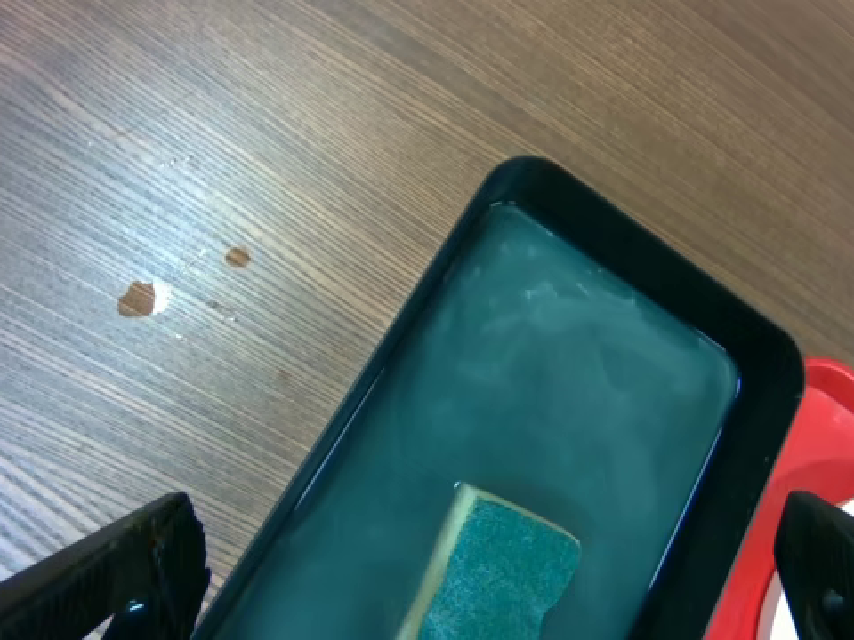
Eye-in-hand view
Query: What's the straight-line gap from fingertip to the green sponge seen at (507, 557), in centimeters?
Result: 15.9 centimeters in a straight line.
